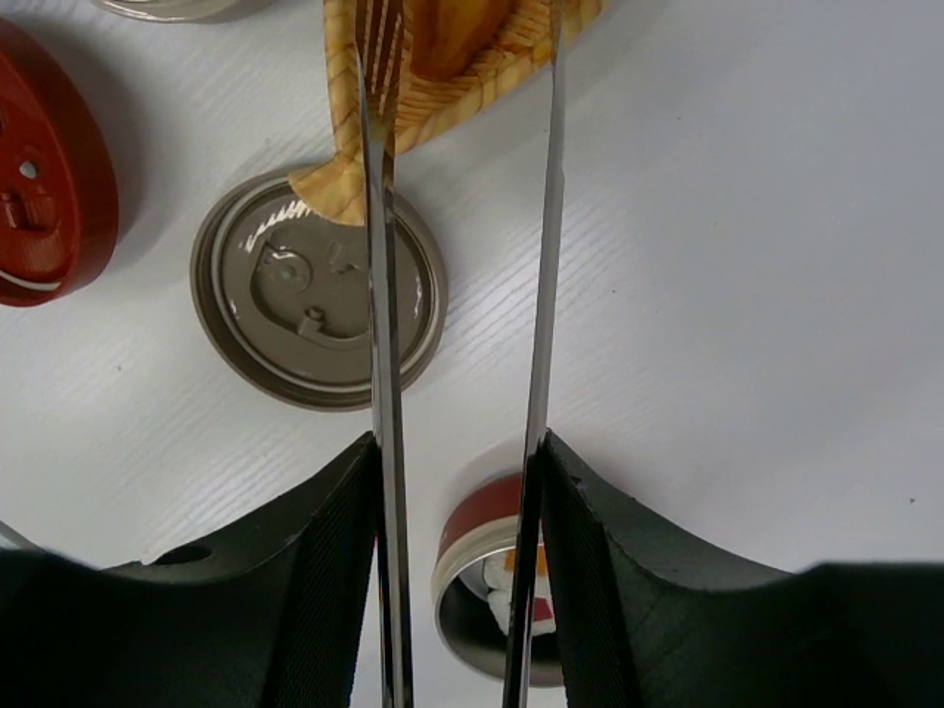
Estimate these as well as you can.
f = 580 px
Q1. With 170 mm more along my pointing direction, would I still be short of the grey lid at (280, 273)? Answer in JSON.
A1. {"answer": false}

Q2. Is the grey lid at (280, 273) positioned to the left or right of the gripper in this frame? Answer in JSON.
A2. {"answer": "left"}

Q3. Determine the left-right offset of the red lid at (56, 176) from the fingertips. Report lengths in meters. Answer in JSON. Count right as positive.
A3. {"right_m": -0.164}

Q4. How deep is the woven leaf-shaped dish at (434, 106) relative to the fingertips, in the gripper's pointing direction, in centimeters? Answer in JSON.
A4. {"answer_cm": 11.8}

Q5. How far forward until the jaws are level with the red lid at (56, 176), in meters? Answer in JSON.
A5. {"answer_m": 0.126}

